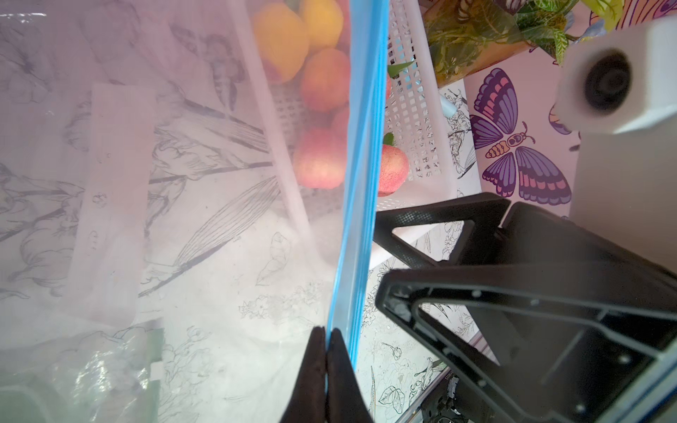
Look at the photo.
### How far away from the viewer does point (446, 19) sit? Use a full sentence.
The camera's distance to point (446, 19) comes out to 441 mm.

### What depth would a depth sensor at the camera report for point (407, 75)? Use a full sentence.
From where the picture was taken, point (407, 75) is about 356 mm away.

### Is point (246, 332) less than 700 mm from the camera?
Yes

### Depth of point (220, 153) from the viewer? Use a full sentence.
Measured from the camera, point (220, 153) is 277 mm away.

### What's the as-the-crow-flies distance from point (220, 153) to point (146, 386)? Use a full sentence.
The distance of point (220, 153) from point (146, 386) is about 232 mm.

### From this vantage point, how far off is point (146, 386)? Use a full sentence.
Along the camera's viewing axis, point (146, 386) is 228 mm out.

